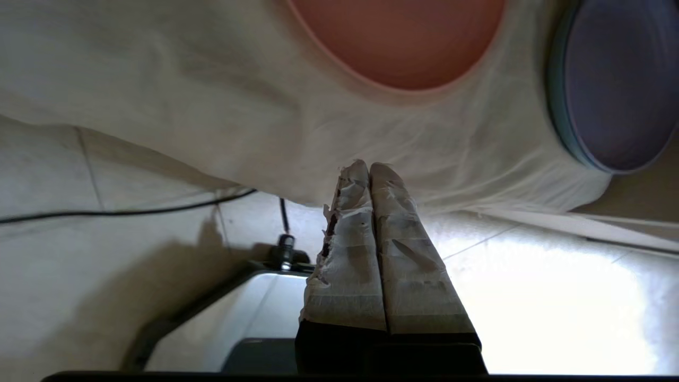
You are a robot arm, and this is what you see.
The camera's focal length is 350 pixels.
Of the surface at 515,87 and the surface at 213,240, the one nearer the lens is the surface at 515,87.
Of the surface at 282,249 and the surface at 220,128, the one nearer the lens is the surface at 220,128.
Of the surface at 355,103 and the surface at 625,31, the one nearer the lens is the surface at 355,103.
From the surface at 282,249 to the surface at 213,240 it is 22.3 centimeters.
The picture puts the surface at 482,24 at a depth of 27.3 centimeters.
